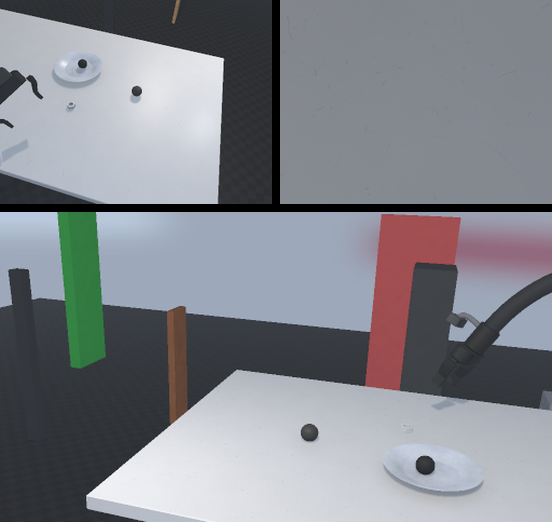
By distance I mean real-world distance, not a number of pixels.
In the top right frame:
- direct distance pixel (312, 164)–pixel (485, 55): 122 millimeters
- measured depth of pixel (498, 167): 233 millimeters
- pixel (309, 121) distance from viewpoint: 270 millimeters
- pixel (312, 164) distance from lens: 258 millimeters
